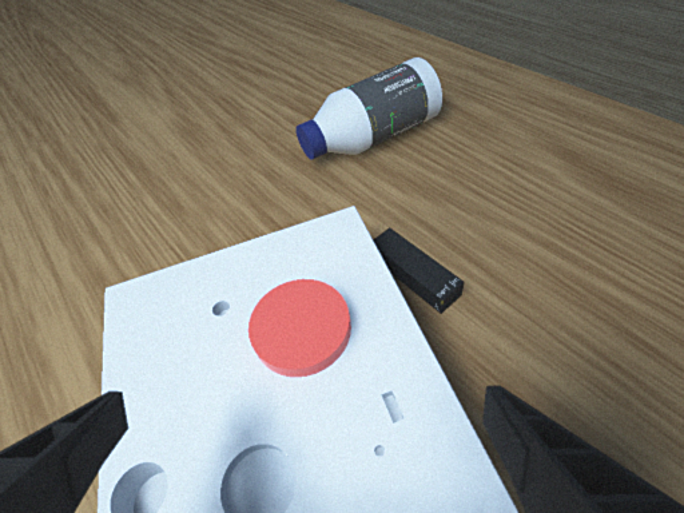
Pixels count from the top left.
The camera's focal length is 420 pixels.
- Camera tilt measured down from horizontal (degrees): 51
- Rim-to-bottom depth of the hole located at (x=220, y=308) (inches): 0.4
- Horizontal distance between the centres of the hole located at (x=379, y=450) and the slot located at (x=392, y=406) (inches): 0.7
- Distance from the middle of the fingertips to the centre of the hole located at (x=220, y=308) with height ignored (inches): 3.8
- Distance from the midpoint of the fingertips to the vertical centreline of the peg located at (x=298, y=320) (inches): 2.4
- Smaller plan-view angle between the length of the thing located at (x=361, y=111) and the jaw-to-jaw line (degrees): 30
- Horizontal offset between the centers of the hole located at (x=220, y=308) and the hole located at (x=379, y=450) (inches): 4.2
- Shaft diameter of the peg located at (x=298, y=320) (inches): 1.9
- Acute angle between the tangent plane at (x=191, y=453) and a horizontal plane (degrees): 0
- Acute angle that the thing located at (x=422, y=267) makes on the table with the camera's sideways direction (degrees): 50
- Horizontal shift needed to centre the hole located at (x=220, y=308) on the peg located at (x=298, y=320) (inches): 1.8
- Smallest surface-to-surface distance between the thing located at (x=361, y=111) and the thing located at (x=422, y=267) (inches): 3.6
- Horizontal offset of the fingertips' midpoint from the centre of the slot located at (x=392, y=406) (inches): 1.3
